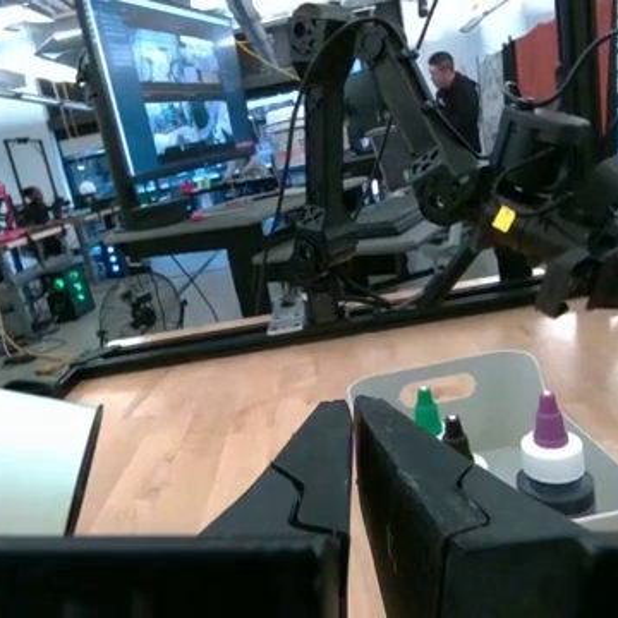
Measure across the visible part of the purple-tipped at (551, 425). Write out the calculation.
Real span ≈ 2.5 cm
Endpoints: (551, 393), (551, 447)
Span in pixels = 447 − 393 = 54 px
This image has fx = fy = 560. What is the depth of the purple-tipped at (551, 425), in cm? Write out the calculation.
Depth = focal length × real span ÷ span in pixels = 560 × 2.5 ÷ 54 = 25.9 cm
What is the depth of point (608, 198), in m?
0.469
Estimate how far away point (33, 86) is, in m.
4.813
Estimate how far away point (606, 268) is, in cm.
46.3
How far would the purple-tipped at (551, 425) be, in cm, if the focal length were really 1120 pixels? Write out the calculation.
Depth = focal length × real span ÷ span in pixels = 1120 × 2.5 ÷ 54 = 51.9 cm
